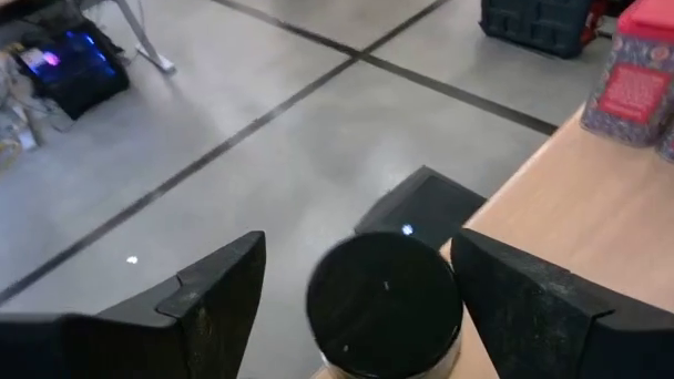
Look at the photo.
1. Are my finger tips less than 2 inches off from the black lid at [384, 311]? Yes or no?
yes
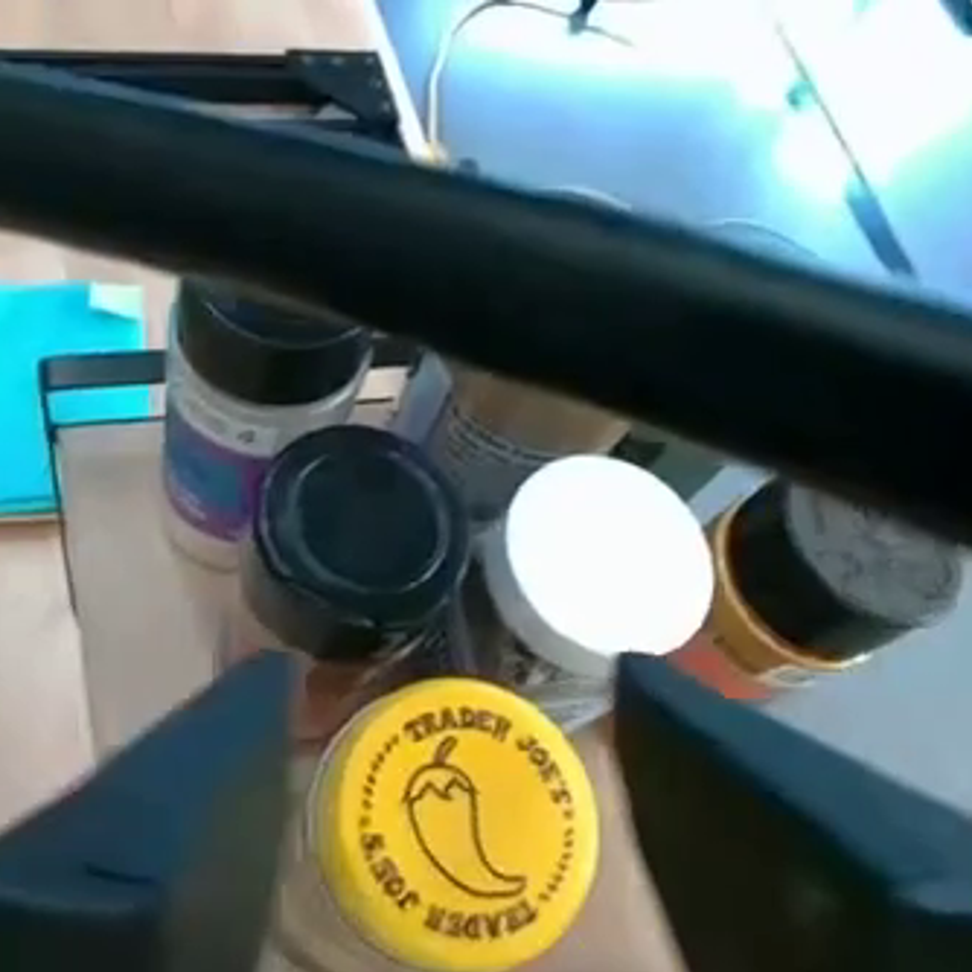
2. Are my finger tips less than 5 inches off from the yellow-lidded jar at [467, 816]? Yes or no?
yes
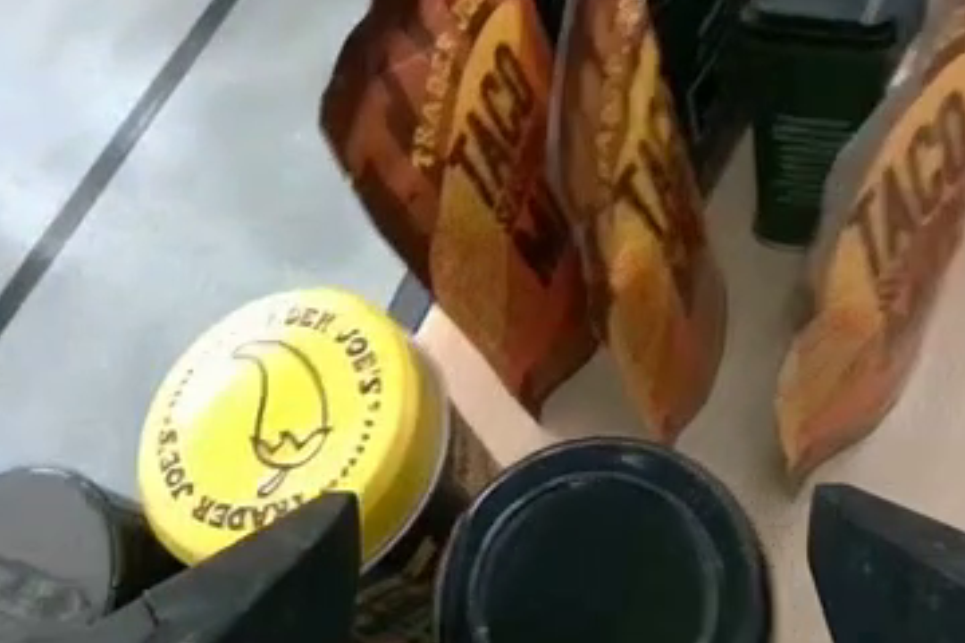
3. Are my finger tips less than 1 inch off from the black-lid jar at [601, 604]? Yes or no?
yes
